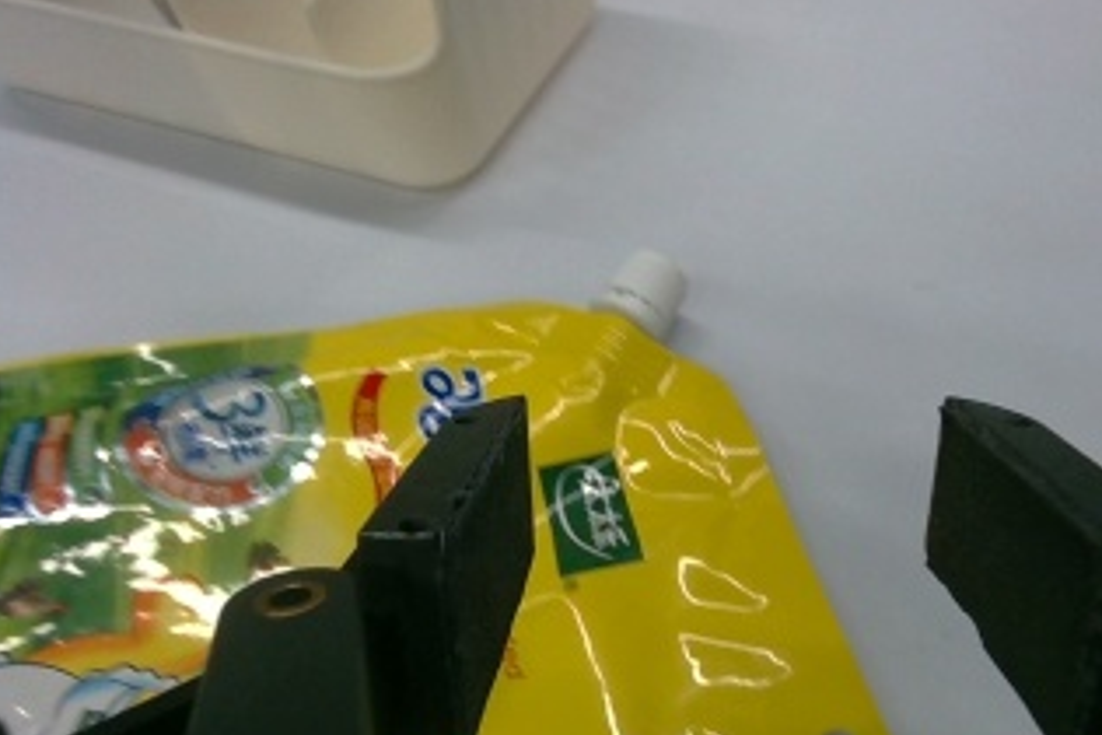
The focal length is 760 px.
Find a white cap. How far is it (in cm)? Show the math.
Pixel: (648, 285)
Opposite edges: (618, 275), (677, 305)
Size in pixels = sqrt((677 - 618)^2 + (305 - 275)^2) = 66 px
Physical size ≈ 1.8 cm
Depth = focal length * physical size / size in pixels = 760 * 1.8 / 66 = 20.7 cm
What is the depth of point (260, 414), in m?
0.180
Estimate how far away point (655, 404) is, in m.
0.192
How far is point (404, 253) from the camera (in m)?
0.238
